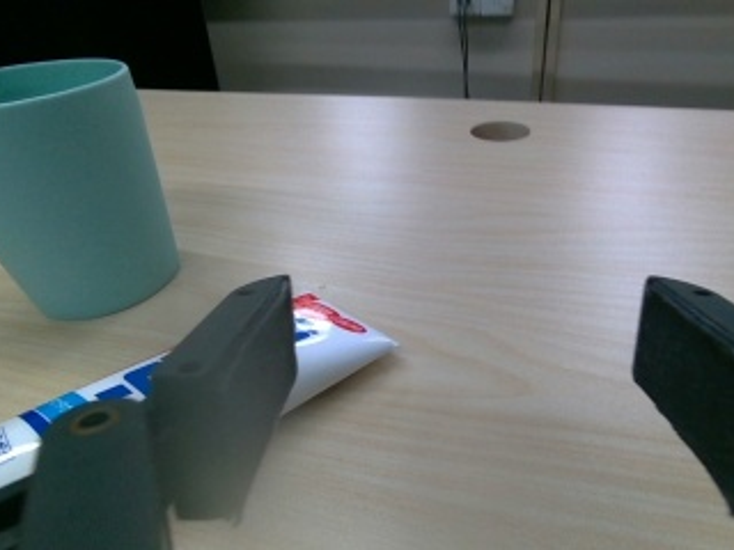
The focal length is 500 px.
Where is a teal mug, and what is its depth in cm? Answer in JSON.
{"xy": [44, 161], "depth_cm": 18.9}
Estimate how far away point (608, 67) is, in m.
1.297
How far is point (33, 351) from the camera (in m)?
0.218
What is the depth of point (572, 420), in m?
0.175
